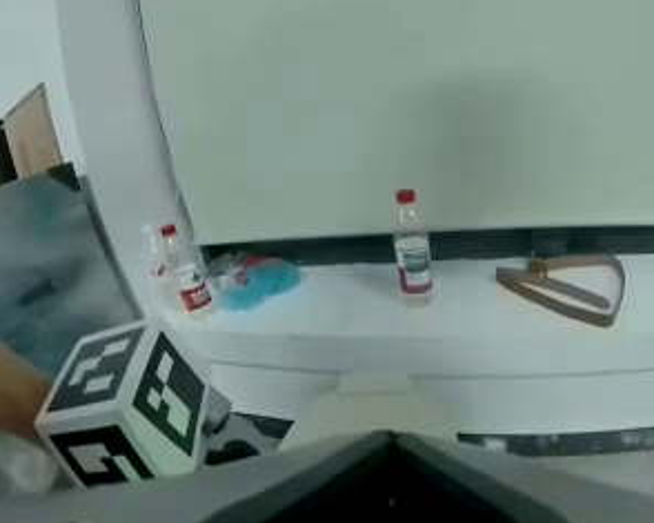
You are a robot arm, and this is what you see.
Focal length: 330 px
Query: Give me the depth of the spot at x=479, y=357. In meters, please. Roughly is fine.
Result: 0.52 m.
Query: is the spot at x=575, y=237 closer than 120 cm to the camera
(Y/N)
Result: Y.
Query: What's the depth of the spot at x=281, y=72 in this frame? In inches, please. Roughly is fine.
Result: 25 in, roughly.
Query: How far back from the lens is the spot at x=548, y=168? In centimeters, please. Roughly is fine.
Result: That's 52 cm.
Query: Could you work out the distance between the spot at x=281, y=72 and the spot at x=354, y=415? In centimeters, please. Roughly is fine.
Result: 63 cm
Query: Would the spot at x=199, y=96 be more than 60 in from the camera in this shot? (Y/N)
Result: N.
